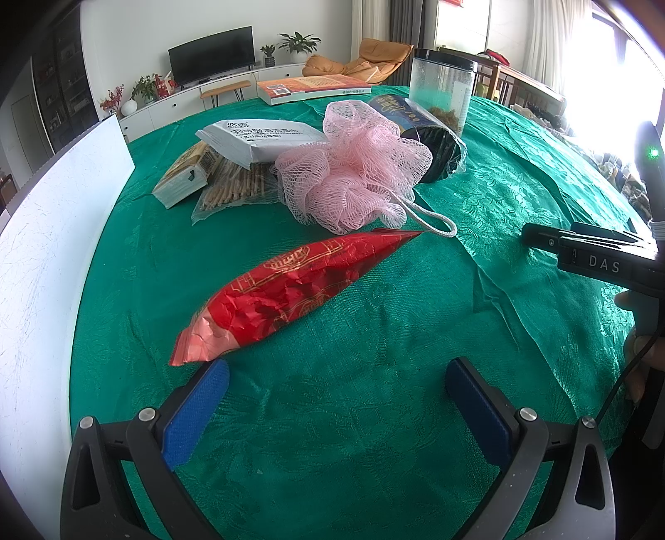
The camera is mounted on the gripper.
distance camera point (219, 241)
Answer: 6.3 in
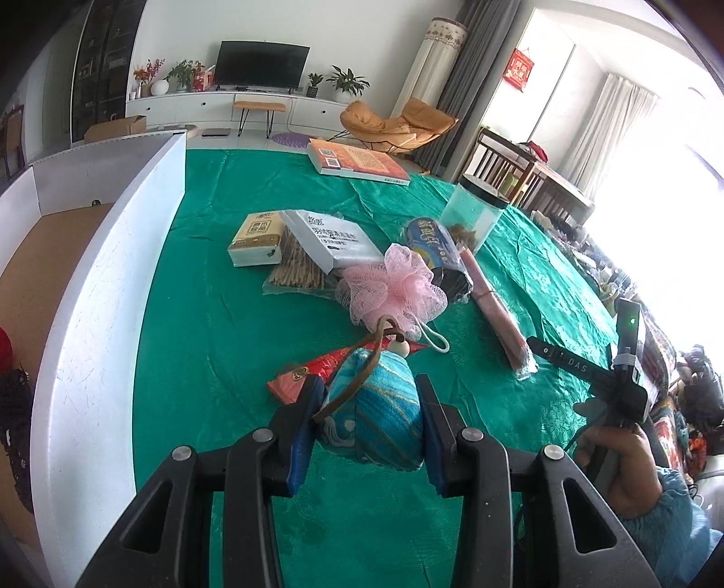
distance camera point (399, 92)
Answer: 91.3 in
